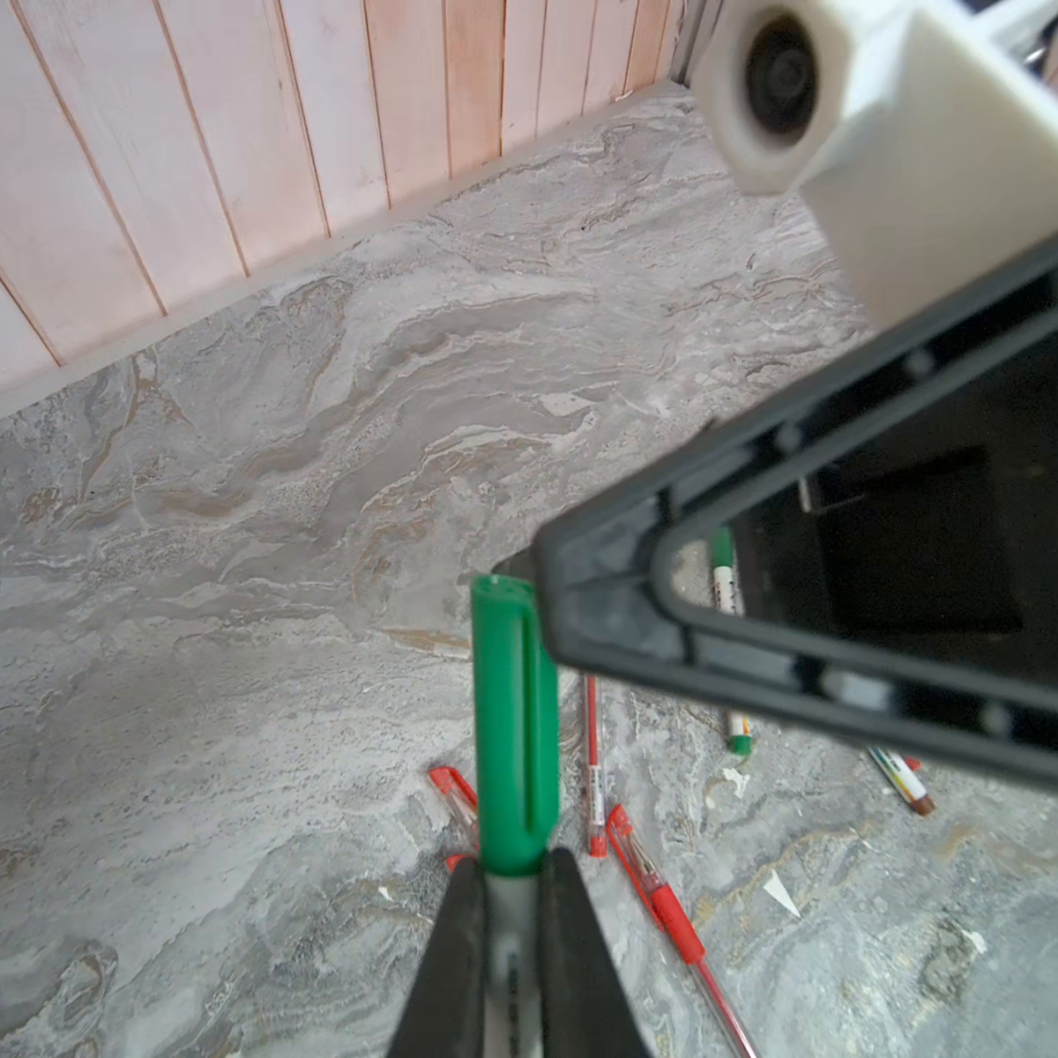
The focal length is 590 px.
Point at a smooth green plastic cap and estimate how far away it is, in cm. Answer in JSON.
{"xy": [512, 715], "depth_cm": 7.8}
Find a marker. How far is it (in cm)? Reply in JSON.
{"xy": [510, 924], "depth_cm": 8.0}
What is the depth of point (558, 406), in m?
0.40
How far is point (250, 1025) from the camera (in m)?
0.24
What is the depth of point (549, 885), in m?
0.08
